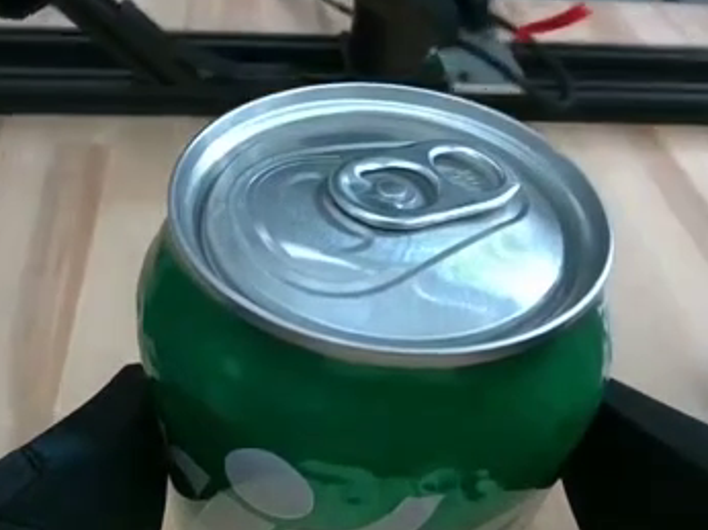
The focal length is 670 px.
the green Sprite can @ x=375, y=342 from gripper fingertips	4.6 centimetres.
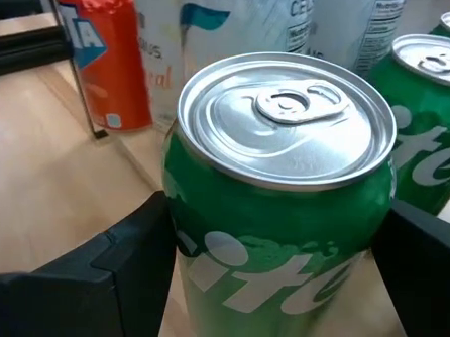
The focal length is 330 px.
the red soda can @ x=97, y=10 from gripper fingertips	18.2 centimetres.
